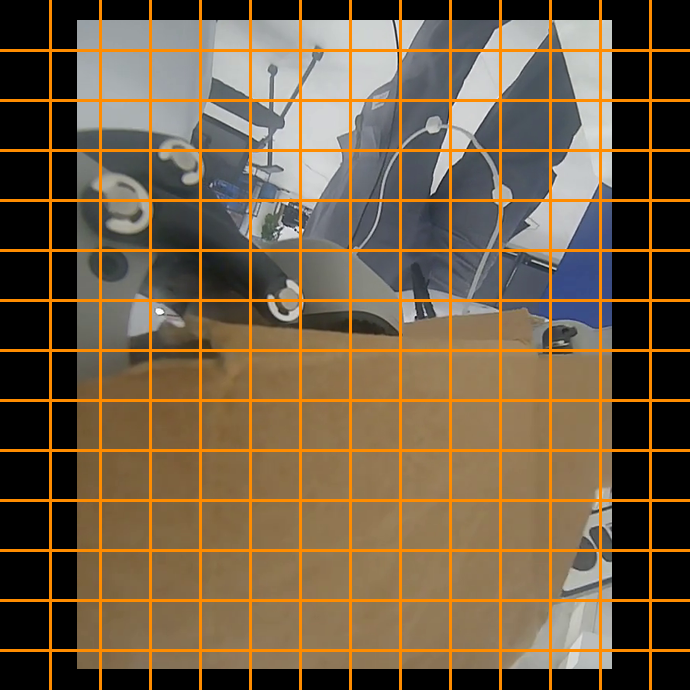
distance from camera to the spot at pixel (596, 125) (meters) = 0.33
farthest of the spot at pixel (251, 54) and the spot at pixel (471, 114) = spot at pixel (251, 54)
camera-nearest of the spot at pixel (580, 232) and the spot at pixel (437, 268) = spot at pixel (580, 232)
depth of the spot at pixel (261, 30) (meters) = 1.89
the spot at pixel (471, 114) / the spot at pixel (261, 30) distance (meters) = 1.17
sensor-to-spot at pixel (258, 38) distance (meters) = 1.97
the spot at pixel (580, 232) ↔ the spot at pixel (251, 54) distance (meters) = 2.44
